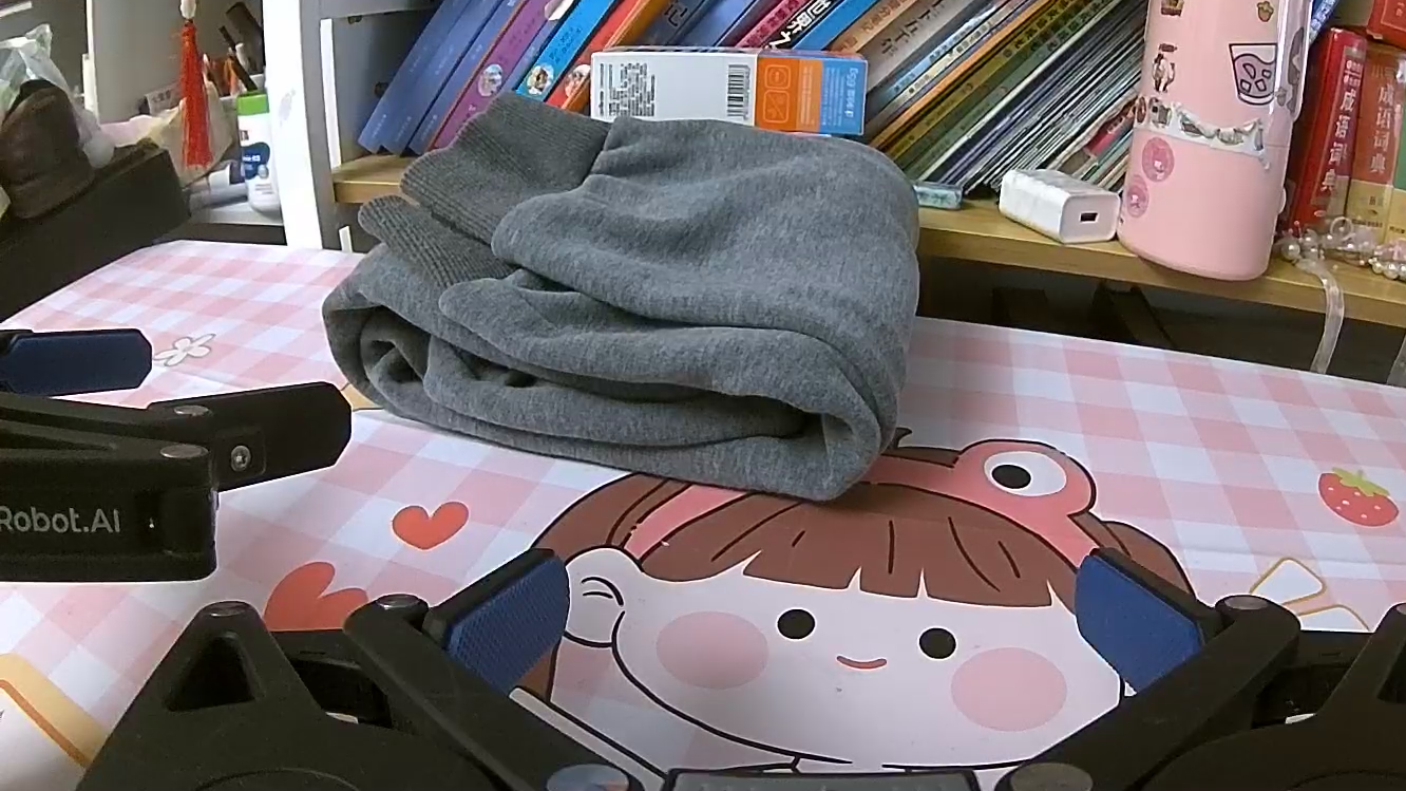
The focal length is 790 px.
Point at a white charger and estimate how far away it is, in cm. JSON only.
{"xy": [1061, 207], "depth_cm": 37.4}
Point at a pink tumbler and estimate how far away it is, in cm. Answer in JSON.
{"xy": [1214, 107], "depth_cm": 32.0}
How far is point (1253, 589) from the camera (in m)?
0.213
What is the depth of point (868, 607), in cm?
20.7
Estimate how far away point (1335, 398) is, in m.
0.335
